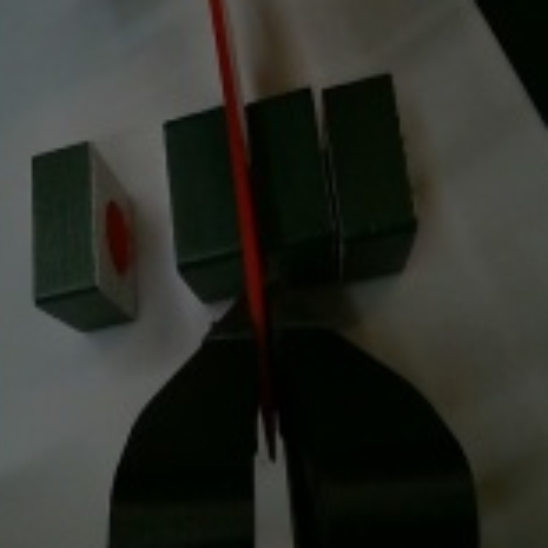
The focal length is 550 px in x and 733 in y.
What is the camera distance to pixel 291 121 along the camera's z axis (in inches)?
5.97

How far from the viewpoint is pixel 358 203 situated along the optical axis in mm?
146

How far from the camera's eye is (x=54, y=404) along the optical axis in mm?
177

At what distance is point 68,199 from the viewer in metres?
0.153

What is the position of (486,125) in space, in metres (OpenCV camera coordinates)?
(0.068, -0.036, 0.179)

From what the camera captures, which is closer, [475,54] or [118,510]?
[118,510]

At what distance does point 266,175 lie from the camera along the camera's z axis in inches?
5.86

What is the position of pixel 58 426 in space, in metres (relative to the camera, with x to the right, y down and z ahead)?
(-0.071, 0.037, 0.175)

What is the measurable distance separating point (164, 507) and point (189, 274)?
77 millimetres

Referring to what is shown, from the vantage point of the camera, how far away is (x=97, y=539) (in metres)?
0.166

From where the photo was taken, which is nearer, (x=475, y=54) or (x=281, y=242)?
(x=281, y=242)

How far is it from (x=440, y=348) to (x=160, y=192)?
0.324 feet

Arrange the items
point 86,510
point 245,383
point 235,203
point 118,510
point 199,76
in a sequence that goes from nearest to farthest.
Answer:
1. point 118,510
2. point 245,383
3. point 235,203
4. point 86,510
5. point 199,76

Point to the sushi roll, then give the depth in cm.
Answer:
(291, 182), 14.8 cm

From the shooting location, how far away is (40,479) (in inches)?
6.78

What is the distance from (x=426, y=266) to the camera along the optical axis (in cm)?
17.1

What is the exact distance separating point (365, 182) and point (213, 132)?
0.042 metres

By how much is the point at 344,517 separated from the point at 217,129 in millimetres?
93
